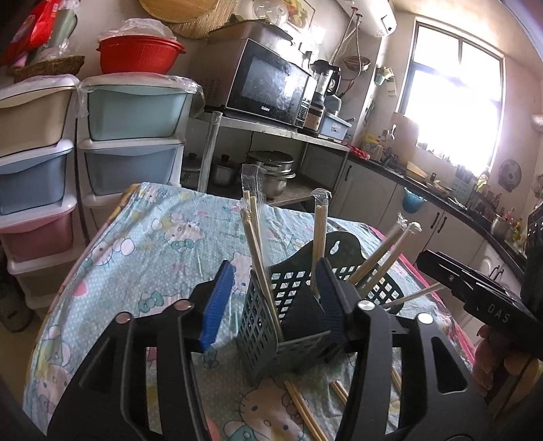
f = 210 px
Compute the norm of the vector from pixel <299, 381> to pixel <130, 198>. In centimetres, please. 48 centimetres.
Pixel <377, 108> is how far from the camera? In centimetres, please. 165 centimetres.
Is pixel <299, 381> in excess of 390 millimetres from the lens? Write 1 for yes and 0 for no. 0
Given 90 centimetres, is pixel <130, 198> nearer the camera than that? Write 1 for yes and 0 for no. 1
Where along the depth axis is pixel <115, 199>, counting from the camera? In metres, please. 0.48 metres.
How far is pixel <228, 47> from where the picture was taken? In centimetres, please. 53 centimetres.
